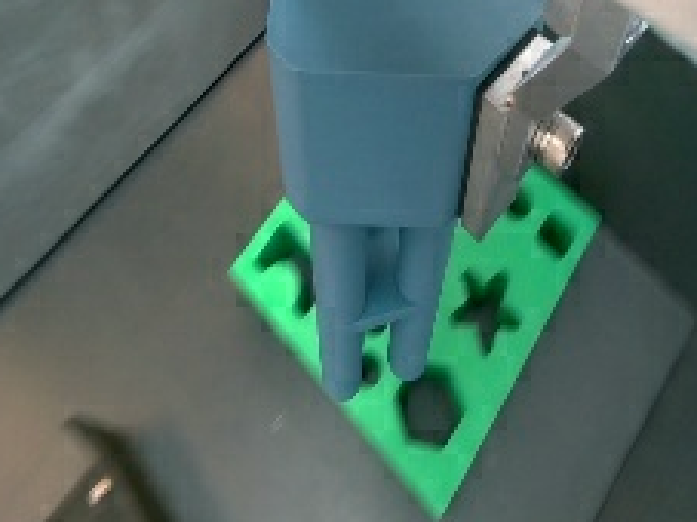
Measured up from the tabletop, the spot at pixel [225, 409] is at 0 in.
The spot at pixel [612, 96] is 4 in above the tabletop.
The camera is 17 in above the tabletop.
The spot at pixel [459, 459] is 2 in above the tabletop.
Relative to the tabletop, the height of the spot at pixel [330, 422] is 0 in.
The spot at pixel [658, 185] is 3 in above the tabletop.
